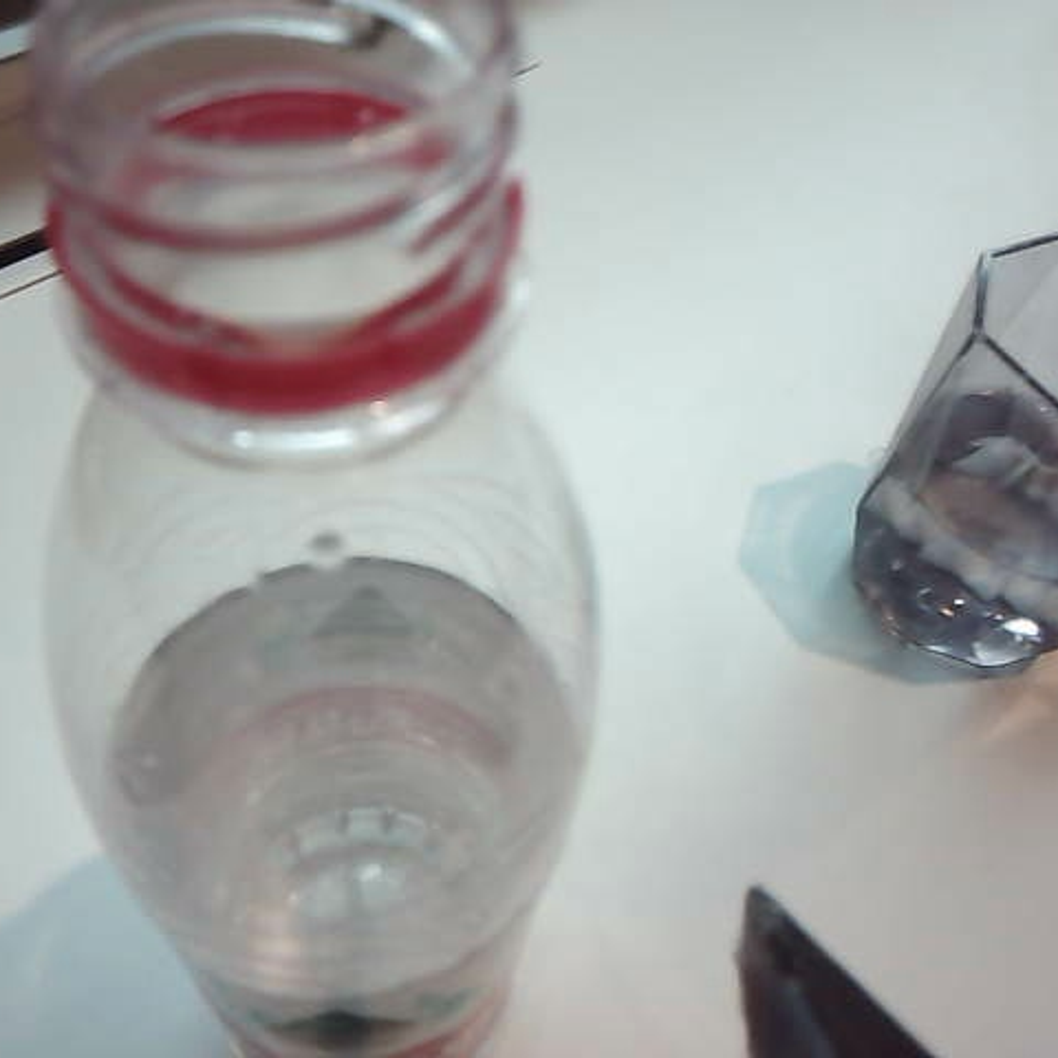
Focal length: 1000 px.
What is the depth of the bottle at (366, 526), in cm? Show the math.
Real size: about 16.9 cm
Endpoints: (53, 532), (582, 522)
Size in pixels = sqrt((582 - 53)^2 + (532 - 522)^2) = 529 px
Distance = focal length * real size / size in pixels = 1000 * 16.9 / 529 = 31.9 cm
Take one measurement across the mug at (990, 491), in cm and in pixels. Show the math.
Real size: about 11.9 cm
Endpoints: (990, 254), (990, 671)
Size in pixels = 671 - 254 = 417 px
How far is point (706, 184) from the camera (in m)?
0.443
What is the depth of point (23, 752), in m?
0.273
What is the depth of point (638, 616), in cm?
30.5
